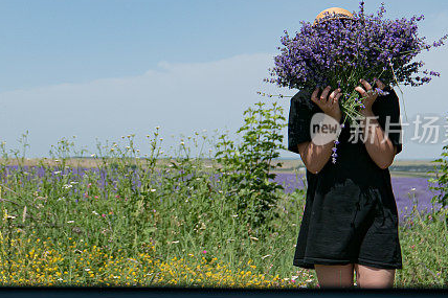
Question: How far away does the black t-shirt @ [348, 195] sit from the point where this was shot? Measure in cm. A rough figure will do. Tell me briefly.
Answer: The estimated depth of the black t-shirt @ [348, 195] from the camera is 330 centimeters.

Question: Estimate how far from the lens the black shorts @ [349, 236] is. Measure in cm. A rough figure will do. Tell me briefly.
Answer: The distance between the lens and the black shorts @ [349, 236] is 329 centimeters.

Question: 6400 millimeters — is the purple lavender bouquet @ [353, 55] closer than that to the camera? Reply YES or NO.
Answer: YES

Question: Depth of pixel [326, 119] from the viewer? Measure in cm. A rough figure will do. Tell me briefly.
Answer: The z-distance from the camera to pixel [326, 119] is 329 centimeters.

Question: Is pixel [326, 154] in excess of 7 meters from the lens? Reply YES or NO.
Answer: NO

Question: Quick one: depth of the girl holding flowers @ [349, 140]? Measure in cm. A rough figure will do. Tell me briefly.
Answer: The girl holding flowers @ [349, 140] is at a depth of 330 centimeters.

